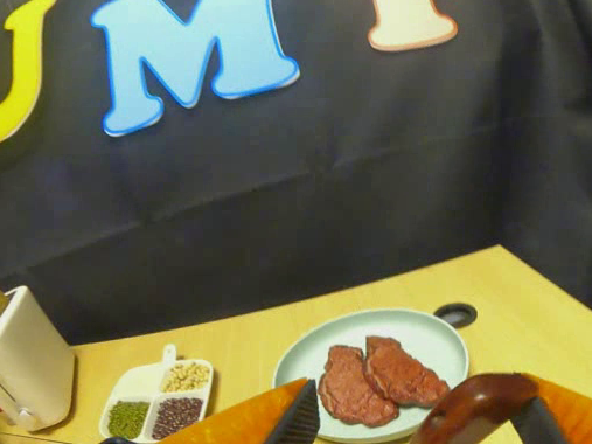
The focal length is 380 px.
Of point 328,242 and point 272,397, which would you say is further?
point 328,242

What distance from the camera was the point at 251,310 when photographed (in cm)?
65.9

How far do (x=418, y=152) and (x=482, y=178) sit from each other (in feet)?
0.427

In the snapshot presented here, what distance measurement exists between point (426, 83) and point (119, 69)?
0.546 metres

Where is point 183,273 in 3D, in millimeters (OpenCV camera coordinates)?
(-203, 100, 643)

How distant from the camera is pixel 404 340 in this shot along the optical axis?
1.241 ft

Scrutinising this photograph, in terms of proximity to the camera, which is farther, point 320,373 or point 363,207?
point 363,207

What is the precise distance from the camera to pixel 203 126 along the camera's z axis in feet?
1.955

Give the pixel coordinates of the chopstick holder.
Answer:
(23,363)

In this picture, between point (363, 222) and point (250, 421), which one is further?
point (363, 222)

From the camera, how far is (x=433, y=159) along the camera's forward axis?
0.595m

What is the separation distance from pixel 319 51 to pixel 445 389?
1.898 ft

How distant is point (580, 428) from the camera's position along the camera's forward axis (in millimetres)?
71

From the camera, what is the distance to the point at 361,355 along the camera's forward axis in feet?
1.247

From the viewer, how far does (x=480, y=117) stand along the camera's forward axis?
0.574 metres

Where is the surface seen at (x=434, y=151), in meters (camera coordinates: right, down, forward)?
(0.229, -0.137, 0.592)

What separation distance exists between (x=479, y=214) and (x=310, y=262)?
0.316 metres

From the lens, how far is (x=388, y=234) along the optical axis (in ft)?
2.062
